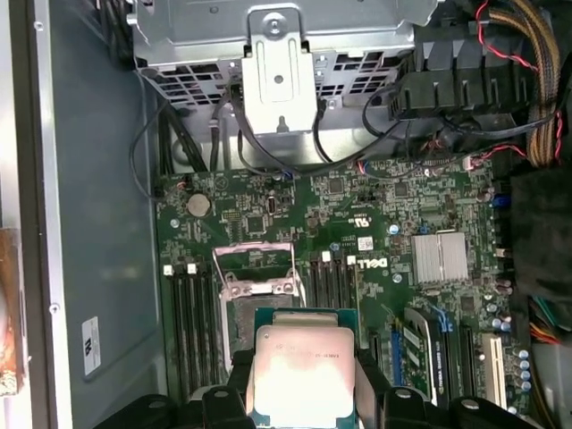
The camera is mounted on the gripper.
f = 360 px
Q: Which of the spot at pixel <21, 92> and the motherboard at <357, 214> is at the greater distance from the camera?
A: In this photo, of the spot at pixel <21, 92> and the motherboard at <357, 214>, the more distant one is the motherboard at <357, 214>.
Q: Where along the depth axis is the small finned silver block at <440, 257>, counting from the camera (centimeters)?
A: From where the picture was taken, the small finned silver block at <440, 257> is about 30.7cm away.
Q: How far from the camera would you say the spot at pixel <101, 87> is (centimeters)?
A: Looking through the camera, the spot at pixel <101, 87> is about 23.3cm away.
